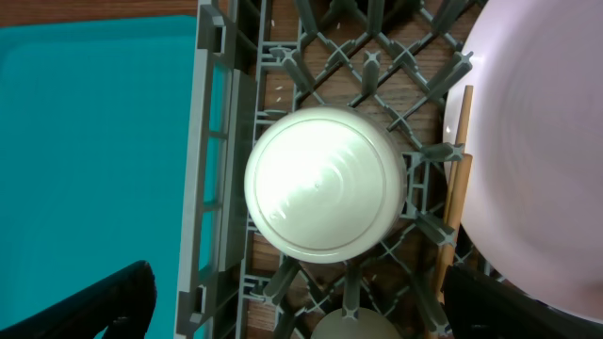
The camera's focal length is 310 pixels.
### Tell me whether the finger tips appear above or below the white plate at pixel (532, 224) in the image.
In the image, the finger tips are below the white plate at pixel (532, 224).

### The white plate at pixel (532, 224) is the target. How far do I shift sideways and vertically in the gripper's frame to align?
You'd move 0.17 m to the right and 0.06 m down.

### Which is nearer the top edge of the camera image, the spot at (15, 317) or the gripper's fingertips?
The gripper's fingertips are nearer the top of the camera image than the spot at (15, 317).

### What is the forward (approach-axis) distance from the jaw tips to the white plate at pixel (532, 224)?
Close to 0.12 m.

